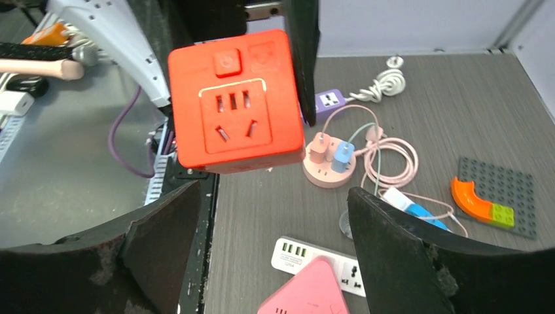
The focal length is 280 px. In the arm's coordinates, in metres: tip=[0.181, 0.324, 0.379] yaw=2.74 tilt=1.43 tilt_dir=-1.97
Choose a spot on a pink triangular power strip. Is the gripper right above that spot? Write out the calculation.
Pink triangular power strip: at (311, 294)
Where the gripper would land: (273, 189)
Offset right in the image ≈ 0.047 m
Offset up in the image ≈ -0.019 m
Image right, in the arm's axes = (cos(yaw), sin(yaw)) = (cos(2.74), sin(2.74)) = (-0.920, 0.391)
Image up, in the arm's axes = (-sin(yaw), cos(yaw)) = (-0.391, -0.920)
Move = offset right × image right + offset up × image up = 0.047 × (-0.920, 0.391) + (-0.019) × (-0.391, -0.920) = (-0.036, 0.036) m
New position = tip + move = (0.181, 0.324) + (-0.036, 0.036) = (0.145, 0.360) m
Distance to move = √((-0.036)² + 0.036²) = 0.051 m
Lined up (within 0.02 m)? 0.051 ≥ 0.02, so no
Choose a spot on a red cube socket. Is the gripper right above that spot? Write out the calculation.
Red cube socket: at (239, 134)
Where the gripper would land: (273, 189)
Offset right in the image ≈ -0.015 m
Offset up in the image ≈ 0.012 m
Image right, in the arm's axes = (cos(yaw), sin(yaw)) = (cos(2.74), sin(2.74)) = (-0.920, 0.391)
Image up, in the arm's axes = (-sin(yaw), cos(yaw)) = (-0.391, -0.920)
Move = offset right × image right + offset up × image up = -0.015 × (-0.920, 0.391) + 0.012 × (-0.391, -0.920) = (0.009, -0.017) m
New position = tip + move = (0.181, 0.324) + (0.009, -0.017) = (0.190, 0.307) m
Distance to move = √(0.009² + (-0.017)²) = 0.019 m
Lined up (within 0.02 m)? 0.019 < 0.02, so yes
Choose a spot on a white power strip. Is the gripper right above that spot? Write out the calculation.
White power strip: at (295, 252)
Where the gripper would land: (273, 189)
Offset right in the image ≈ 0.026 m
Offset up in the image ≈ 0.044 m, after correcting for the viewing angle (in raw pixels, the point is below the landing spot)
Image right, in the arm's axes = (cos(yaw), sin(yaw)) = (cos(2.74), sin(2.74)) = (-0.920, 0.391)
Image up, in the arm's axes = (-sin(yaw), cos(yaw)) = (-0.391, -0.920)
Move = offset right × image right + offset up × image up = 0.026 × (-0.920, 0.391) + 0.044 × (-0.391, -0.920) = (-0.041, -0.030) m
New position = tip + move = (0.181, 0.324) + (-0.041, -0.030) = (0.140, 0.294) m
Distance to move = √((-0.041)² + (-0.030)²) = 0.051 m
Lined up (within 0.02 m)? 0.051 ≥ 0.02, so no
